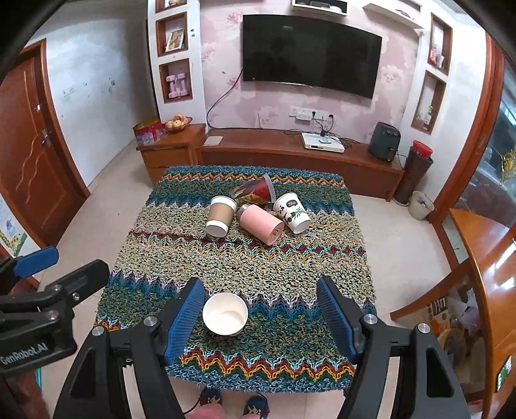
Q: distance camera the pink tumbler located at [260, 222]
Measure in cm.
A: Depth: 44.7 centimeters.
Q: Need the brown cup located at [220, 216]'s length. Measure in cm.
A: 10.1 centimeters or so.
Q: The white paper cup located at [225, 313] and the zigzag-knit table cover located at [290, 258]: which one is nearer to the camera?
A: It's the white paper cup.
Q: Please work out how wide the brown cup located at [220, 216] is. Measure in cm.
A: About 6.0 centimeters, judging by the image.
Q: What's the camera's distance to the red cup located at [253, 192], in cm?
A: The camera is 51.1 centimeters from the red cup located at [253, 192].
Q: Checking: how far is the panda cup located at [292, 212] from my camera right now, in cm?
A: It's about 46.9 centimeters away.
